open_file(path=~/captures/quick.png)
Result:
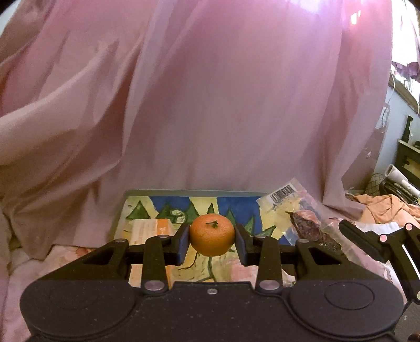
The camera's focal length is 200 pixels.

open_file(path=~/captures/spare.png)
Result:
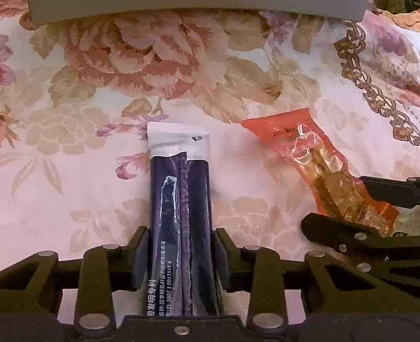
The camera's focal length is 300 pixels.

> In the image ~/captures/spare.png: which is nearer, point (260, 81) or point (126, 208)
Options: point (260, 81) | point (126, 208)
point (126, 208)
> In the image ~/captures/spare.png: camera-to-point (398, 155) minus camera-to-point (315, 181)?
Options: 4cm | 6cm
4cm
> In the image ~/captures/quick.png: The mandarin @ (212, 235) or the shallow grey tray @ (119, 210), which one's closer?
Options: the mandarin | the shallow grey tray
the mandarin
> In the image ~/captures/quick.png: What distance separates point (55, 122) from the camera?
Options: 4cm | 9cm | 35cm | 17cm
17cm
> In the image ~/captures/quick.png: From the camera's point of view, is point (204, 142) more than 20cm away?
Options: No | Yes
Yes
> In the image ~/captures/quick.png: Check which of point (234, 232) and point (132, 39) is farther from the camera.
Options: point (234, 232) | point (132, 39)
point (132, 39)
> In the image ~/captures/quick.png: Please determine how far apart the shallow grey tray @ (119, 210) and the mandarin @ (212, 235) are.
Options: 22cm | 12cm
22cm
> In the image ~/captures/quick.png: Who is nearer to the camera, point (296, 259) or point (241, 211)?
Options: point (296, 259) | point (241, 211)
point (296, 259)
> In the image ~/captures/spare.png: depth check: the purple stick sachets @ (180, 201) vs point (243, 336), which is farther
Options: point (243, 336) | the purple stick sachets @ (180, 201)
the purple stick sachets @ (180, 201)
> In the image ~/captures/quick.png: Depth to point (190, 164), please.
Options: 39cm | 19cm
39cm
